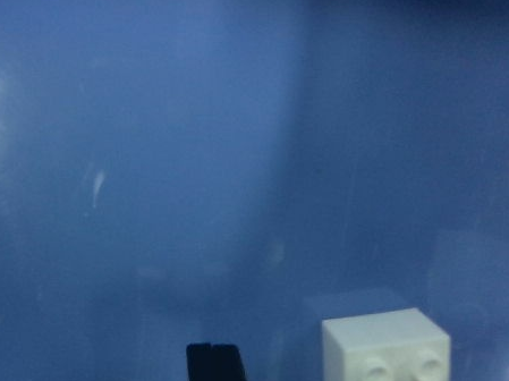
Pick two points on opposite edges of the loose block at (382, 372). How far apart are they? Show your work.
Actual size ≈ 3.8 cm
Edges: (323, 372), (449, 372)
Size in pixels = 449 − 323 = 126 px
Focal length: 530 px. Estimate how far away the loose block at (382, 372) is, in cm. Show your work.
Distance = focal length × actual size ÷ size in pixels = 530 × 3.8 ÷ 126 = 16.0 cm
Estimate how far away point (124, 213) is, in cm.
16.5
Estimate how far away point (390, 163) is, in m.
0.168
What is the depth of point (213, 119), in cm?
15.9
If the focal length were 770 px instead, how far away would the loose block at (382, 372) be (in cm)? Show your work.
Distance = focal length × actual size ÷ size in pixels = 770 × 3.8 ÷ 126 = 23.2 cm
